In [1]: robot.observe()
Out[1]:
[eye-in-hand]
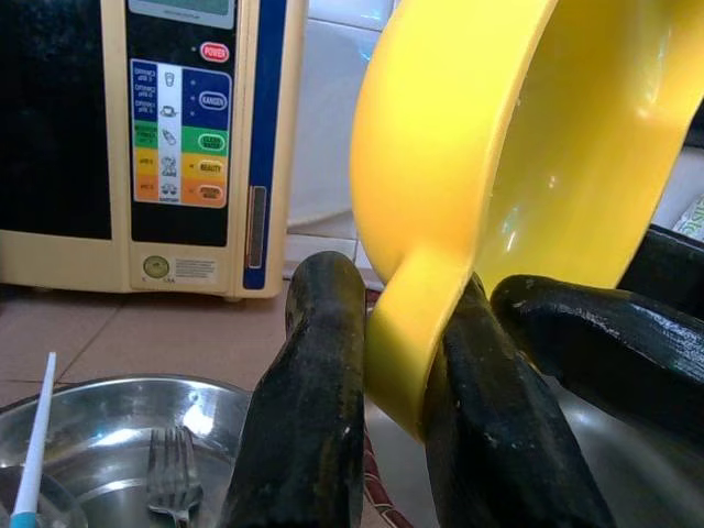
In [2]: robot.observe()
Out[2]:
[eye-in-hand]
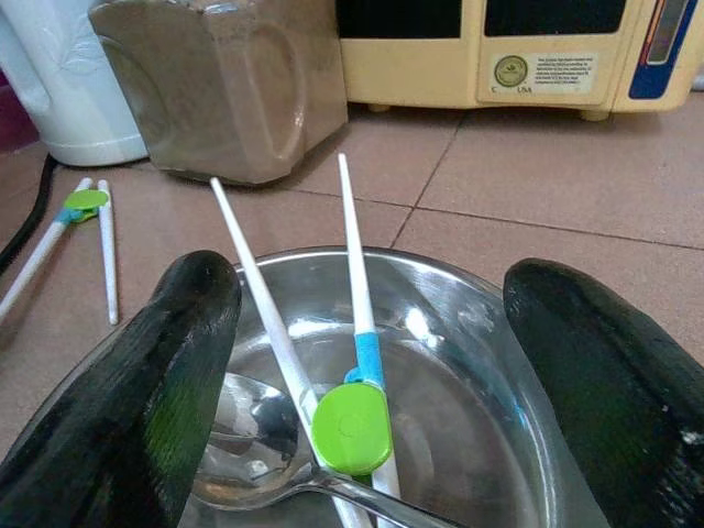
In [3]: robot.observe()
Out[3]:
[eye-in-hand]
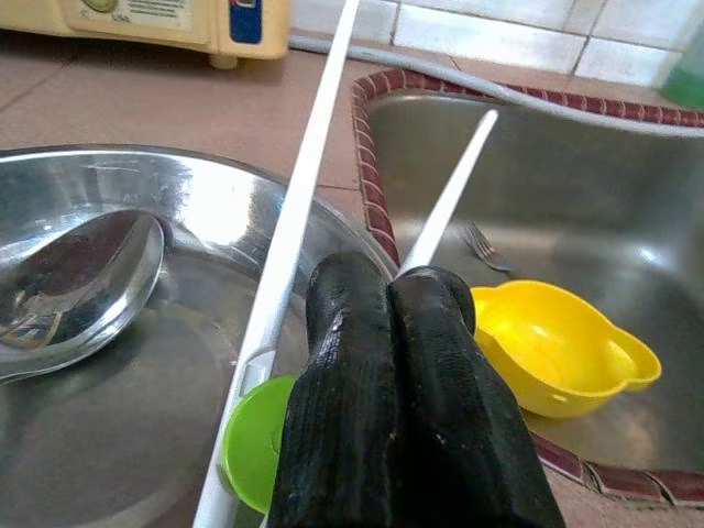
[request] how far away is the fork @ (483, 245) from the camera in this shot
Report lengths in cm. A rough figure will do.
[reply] Depth: 44 cm.
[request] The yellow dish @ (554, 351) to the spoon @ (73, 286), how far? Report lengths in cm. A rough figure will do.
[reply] They're about 32 cm apart.
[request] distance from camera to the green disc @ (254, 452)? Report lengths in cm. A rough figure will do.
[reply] Around 8 cm.
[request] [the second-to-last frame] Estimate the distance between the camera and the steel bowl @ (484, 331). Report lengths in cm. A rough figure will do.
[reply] About 15 cm.
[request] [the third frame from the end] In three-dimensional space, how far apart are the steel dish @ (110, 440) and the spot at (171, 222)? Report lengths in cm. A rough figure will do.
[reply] roughly 17 cm
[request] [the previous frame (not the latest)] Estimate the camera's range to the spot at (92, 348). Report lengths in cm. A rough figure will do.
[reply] The spot at (92, 348) sits about 19 cm away.
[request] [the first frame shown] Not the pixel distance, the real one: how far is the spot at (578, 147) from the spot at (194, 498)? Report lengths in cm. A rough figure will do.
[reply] Estimated: 22 cm.
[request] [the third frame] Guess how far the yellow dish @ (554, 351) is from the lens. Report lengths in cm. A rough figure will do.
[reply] 33 cm from the camera.
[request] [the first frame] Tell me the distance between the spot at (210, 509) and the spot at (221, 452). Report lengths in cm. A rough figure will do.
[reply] roughly 3 cm
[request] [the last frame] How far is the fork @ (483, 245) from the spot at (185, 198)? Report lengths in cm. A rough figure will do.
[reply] Just about 33 cm.
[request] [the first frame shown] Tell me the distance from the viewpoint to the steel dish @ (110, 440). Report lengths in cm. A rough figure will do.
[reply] About 21 cm.
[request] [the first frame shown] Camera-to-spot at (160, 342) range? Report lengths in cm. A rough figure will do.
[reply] Around 32 cm.
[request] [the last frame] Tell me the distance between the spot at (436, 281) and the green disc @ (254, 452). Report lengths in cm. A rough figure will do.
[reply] Somewhere around 5 cm.
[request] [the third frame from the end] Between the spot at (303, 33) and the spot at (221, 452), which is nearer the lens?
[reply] The spot at (221, 452).
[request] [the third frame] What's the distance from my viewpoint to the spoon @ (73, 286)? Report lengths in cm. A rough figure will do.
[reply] Approximately 15 cm.
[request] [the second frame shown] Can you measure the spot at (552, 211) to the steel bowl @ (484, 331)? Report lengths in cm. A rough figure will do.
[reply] They're about 11 cm apart.
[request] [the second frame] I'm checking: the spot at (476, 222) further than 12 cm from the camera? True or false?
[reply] True
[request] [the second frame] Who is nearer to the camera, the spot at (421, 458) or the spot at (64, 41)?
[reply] The closer one is the spot at (421, 458).
